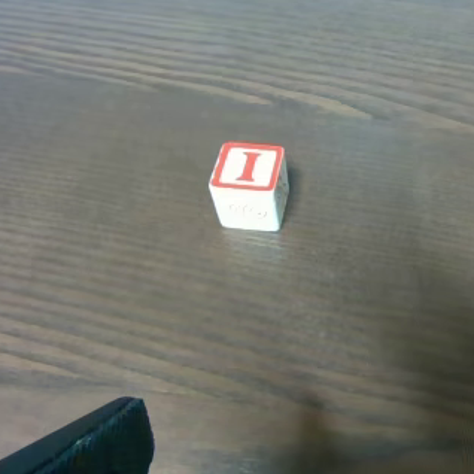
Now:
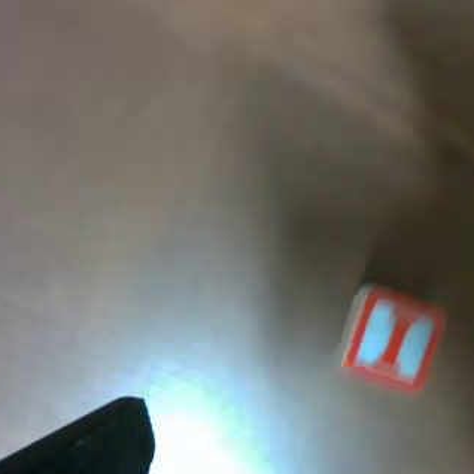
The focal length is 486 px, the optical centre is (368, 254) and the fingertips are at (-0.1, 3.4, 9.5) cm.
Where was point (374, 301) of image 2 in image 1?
[229, 149]
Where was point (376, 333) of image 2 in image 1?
[233, 165]
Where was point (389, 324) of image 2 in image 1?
[243, 158]
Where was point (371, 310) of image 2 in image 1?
[227, 153]
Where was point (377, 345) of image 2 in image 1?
[235, 171]
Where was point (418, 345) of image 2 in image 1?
[266, 164]
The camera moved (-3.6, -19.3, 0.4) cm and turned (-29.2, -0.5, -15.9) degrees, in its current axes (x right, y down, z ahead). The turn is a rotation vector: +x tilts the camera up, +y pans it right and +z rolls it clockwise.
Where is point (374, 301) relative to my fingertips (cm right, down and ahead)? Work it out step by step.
In image 1: (229, 149)
Lens distortion: small
Without the rotation = (229, 149) rotated by (29.2, 0.5, 15.9) degrees = (276, -222)
Shift in y = -222 − 301 = -523 px
Pixels from centre = -222 − 254 = -476 px
Depth = (focal length × move down − pixels from centre × move ahead) / shift = (486 × (-19.3) − (-476) × 0.4) / (-523) = (-9379.8 − (-190.4)) / (-523) = -9189.4 / (-523) = 17.6 cm
Right of the camera = (x − centre x) × depth / focal length = (374 − 368) × 17.6 / 486 = 0.2 cm
Down from the camera = (y − centre y) × depth / focal length = (301 − 254) × 17.6 / 486 = 1.7 cm
Offset = (right, down, depth) − fingertips = (0.2, 1.7, 17.6) − (-0.1, 3.4, 9.5) = (0.3, -1.7, 8.1) cm
Between the fingers? no
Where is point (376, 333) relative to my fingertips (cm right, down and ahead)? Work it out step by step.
In image 1: (233, 165)
Lens distortion: small
Without the rotation = (233, 165) rotated by (29.2, 0.5, 15.9) degrees = (278, -193)
Shift in y = -193 − 333 = -526 px
Pixels from centre = -193 − 254 = -447 px
Depth = (focal length × move down − pixels from centre × move ahead) / shift = (486 × (-19.3) − (-447) × 0.4) / (-526) = (-9379.8 − (-178.8)) / (-526) = -9201 / (-526) = 17.5 cm
Right of the camera = (x − centre x) × depth / focal length = (376 − 368) × 17.5 / 486 = 0.3 cm
Down from the camera = (y − centre y) × depth / focal length = (333 − 254) × 17.5 / 486 = 2.8 cm
Offset = (right, down, depth) − fingertips = (0.3, 2.8, 17.5) − (-0.1, 3.4, 9.5) = (0.4, -0.6, 8.0) cm
Between the fingers? no
